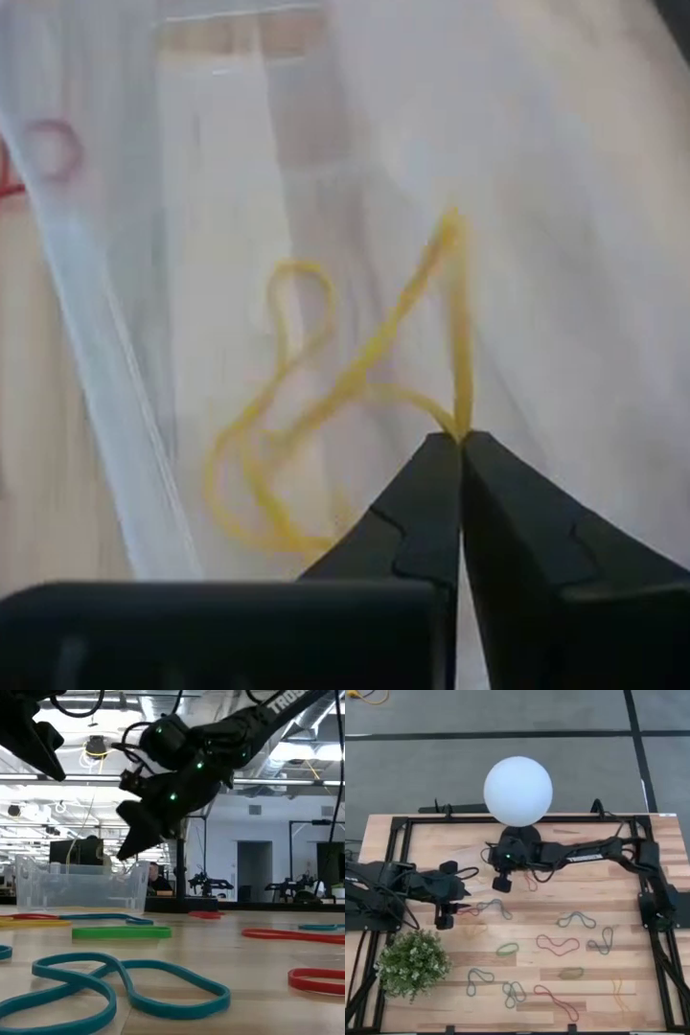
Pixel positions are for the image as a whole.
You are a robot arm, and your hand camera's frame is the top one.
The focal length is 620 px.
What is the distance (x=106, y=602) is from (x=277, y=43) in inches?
11.43

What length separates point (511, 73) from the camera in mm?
296

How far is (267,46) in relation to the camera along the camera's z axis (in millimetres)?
282

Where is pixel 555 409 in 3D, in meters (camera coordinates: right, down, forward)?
(0.075, 0.023, 0.215)

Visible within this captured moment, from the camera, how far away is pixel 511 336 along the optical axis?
22.7cm

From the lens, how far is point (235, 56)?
27.7 centimetres

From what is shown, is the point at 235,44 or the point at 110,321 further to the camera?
the point at 235,44

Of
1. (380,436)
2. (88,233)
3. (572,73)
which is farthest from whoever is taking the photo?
(572,73)

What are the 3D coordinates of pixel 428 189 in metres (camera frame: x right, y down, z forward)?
(0.035, -0.064, 0.255)

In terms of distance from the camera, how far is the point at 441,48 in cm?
29.8

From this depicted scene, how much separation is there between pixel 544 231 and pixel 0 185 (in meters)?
0.21

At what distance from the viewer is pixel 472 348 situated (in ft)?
0.73

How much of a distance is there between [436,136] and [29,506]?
0.677 feet

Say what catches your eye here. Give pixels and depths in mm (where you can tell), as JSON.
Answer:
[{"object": "yellow band", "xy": [357, 365]}, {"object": "bin", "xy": [72, 288], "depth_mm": 216}]

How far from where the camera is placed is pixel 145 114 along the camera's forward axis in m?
0.26

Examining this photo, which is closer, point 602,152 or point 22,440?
point 22,440

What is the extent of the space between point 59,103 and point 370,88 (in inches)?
4.98

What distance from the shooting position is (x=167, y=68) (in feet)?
0.88
